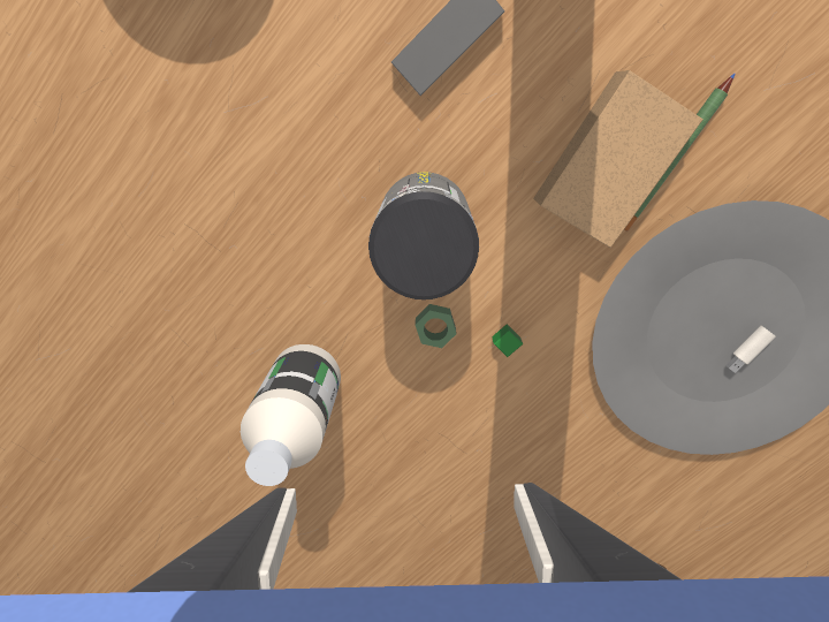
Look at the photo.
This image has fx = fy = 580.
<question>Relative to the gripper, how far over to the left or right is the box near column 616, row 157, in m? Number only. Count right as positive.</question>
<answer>0.160</answer>
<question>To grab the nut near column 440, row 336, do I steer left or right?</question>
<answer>right</answer>
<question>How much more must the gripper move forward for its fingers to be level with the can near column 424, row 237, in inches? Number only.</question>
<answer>10.6</answer>
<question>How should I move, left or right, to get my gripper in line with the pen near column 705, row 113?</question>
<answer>right</answer>
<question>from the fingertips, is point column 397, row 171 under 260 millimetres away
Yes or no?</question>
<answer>no</answer>
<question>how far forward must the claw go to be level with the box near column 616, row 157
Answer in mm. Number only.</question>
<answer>333</answer>
